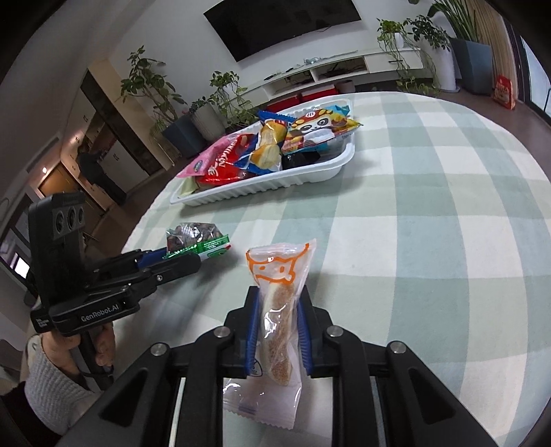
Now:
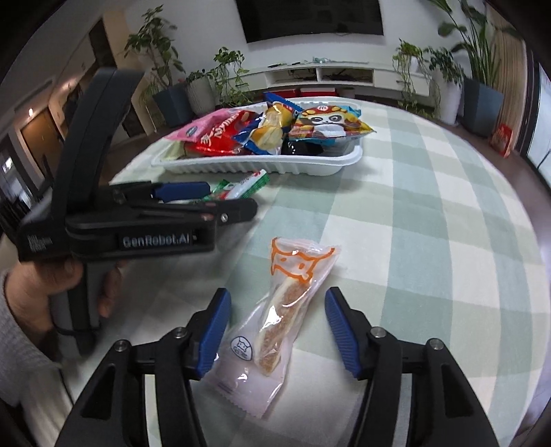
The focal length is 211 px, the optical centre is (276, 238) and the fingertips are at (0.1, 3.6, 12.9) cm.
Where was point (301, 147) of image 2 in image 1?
[300, 157]
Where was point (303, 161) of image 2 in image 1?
[301, 172]
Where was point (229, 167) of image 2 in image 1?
[239, 191]
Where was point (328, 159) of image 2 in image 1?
[322, 164]
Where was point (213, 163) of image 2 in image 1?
[223, 191]
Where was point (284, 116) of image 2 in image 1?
[277, 131]
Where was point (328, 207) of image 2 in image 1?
[332, 210]
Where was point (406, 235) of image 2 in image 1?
[410, 220]
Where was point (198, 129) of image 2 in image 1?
[203, 162]
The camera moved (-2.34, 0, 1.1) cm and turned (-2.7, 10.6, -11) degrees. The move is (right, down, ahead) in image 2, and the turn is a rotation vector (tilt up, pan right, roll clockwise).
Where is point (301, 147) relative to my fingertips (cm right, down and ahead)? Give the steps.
In image 1: (300, 157)
Lens distortion: small
With the camera's turn undone = (300, 157) rotated by (2.7, -10.6, 11) degrees = (277, 149)
Disparity in x = 277 - 301 = -24 px
Pixels from centre = 277 - 276 = 1 px
Depth = (focal length * move right - pixels from centre * move ahead) / disparity = (211 * (-2.34) - 1 * 1.1) / (-24) = (-493.74 - 1.1) / (-24) = -494.84 / (-24) = 20.6 cm
Right of the camera ~ 2.7 cm
Down from the camera ~ -9.6 cm
Offset = (right, down, depth) - fingertips = (2.7, -9.6, 20.6) - (0.1, 3.6, 12.9) = (2.6, -13.2, 7.7) cm
If I closed now, would that point be between the fingertips? no
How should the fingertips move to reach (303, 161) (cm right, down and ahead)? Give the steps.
In image 1: (301, 172)
Lens distortion: small
With the camera's turn undone = (301, 172) rotated by (2.7, -10.6, 11) degrees = (275, 164)
Disparity in x = 275 - 303 = -28 px
Pixels from centre = 275 - 276 = -1 px
Depth = (focal length * move right - pixels from centre * move ahead) / disparity = (211 * (-2.34) - (-1) * 1.1) / (-28) = (-493.74 - (-1.1)) / (-28) = -492.64 / (-28) = 17.6 cm
Right of the camera ~ 2.4 cm
Down from the camera ~ -6.8 cm
Offset = (right, down, depth) - fingertips = (2.4, -6.8, 17.6) - (0.1, 3.6, 12.9) = (2.3, -10.4, 4.7) cm
If I closed now, would that point be between the fingertips? no
